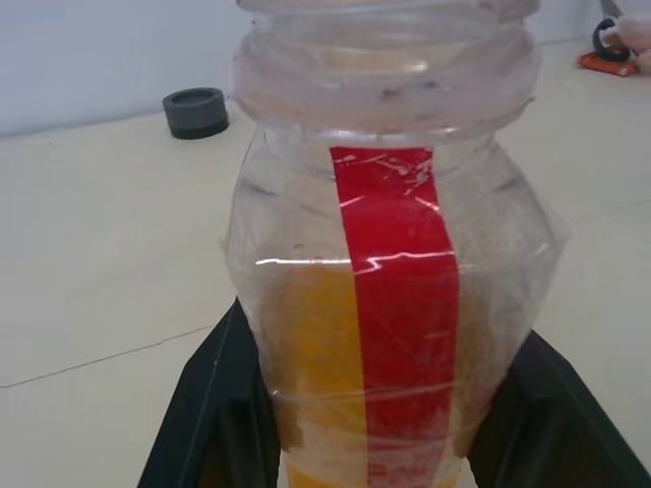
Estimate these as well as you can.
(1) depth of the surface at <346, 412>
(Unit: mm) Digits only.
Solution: 62
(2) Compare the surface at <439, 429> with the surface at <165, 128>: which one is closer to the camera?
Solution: surface at <439, 429>
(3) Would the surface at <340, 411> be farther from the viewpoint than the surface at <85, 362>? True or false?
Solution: false
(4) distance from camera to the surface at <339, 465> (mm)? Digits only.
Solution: 66
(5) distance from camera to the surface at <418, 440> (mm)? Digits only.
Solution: 64
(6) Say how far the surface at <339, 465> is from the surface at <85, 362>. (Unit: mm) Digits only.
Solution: 167
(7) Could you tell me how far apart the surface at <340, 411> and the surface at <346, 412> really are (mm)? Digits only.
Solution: 1
